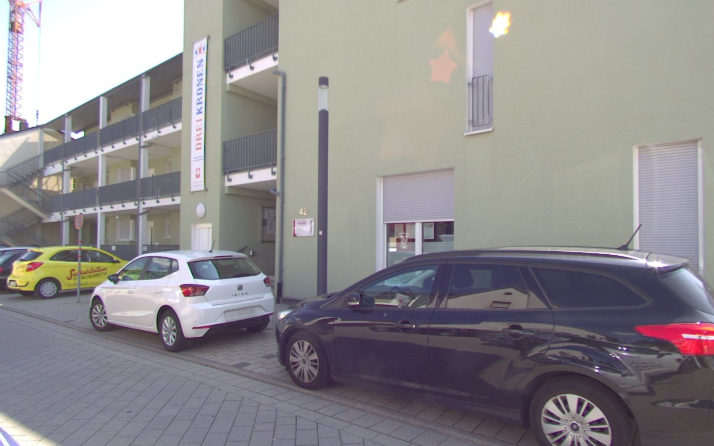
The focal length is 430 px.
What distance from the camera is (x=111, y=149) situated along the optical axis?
876 inches

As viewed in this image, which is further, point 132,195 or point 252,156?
point 132,195

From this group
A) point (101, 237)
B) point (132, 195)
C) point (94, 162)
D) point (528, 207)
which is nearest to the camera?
point (528, 207)

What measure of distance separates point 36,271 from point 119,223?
1384 centimetres

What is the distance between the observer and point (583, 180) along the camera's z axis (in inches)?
269

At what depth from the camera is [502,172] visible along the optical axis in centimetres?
761

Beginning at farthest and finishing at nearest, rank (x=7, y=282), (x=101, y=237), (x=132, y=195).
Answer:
(x=101, y=237)
(x=132, y=195)
(x=7, y=282)

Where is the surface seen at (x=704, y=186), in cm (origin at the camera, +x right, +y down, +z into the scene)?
(481, -49, 606)

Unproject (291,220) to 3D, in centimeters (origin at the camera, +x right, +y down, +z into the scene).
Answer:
(-165, -7, 1081)

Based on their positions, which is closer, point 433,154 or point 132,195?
point 433,154

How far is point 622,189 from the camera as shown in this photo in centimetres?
648

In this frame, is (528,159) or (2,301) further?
(2,301)

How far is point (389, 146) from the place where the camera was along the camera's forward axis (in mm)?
9108

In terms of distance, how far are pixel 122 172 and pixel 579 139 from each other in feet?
83.1

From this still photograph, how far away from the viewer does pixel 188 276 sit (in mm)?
6205

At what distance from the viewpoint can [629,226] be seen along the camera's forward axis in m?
6.39

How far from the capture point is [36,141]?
29657 mm

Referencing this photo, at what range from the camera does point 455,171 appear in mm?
8345

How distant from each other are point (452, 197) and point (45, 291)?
12.0 metres

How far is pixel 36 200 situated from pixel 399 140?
101 ft

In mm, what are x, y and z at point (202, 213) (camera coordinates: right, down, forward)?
(-4741, -266, 13158)

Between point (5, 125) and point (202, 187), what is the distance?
4092cm

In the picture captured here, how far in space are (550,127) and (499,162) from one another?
37.5 inches
